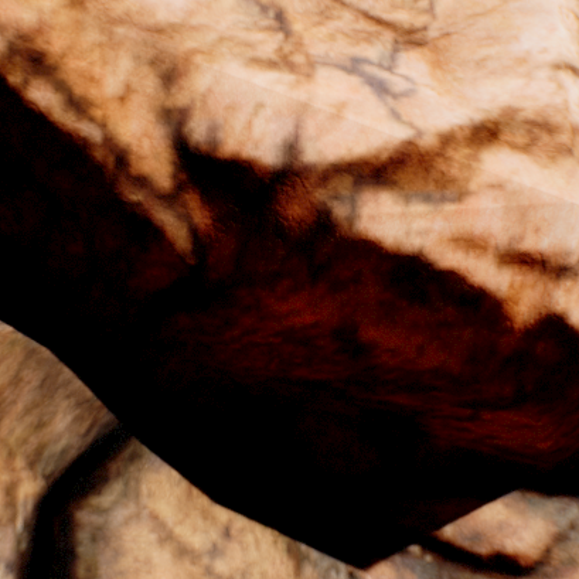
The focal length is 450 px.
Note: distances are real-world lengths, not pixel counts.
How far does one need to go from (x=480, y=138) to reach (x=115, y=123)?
2.60m

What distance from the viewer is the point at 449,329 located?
339 centimetres

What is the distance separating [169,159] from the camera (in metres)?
3.04

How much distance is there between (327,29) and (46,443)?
13.7 ft

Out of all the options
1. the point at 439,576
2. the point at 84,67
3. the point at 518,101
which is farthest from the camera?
the point at 439,576

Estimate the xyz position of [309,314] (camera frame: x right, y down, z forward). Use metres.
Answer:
(0.13, 0.17, 3.34)

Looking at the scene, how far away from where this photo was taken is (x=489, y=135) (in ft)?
11.0

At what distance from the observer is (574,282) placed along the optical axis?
11.0ft

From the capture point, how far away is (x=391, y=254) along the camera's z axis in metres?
3.22

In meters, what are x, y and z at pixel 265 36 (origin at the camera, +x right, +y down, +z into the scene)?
(-0.19, -1.96, 3.36)

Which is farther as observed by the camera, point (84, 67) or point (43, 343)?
point (43, 343)

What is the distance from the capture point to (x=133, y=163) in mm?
3041

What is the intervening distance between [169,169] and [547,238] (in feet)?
8.73

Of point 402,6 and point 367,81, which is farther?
point 402,6

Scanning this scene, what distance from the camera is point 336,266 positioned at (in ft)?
10.6

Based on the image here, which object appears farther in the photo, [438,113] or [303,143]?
[438,113]

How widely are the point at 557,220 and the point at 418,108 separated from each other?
1.24 meters

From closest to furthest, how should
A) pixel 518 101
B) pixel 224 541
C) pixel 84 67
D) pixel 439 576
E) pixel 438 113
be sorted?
pixel 84 67
pixel 438 113
pixel 518 101
pixel 224 541
pixel 439 576

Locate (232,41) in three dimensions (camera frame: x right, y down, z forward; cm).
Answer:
(-42, -182, 319)

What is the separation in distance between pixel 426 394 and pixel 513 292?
1099 millimetres

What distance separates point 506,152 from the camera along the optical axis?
3284 mm

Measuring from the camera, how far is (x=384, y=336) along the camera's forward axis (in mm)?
3388

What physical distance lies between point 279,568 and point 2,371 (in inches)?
120
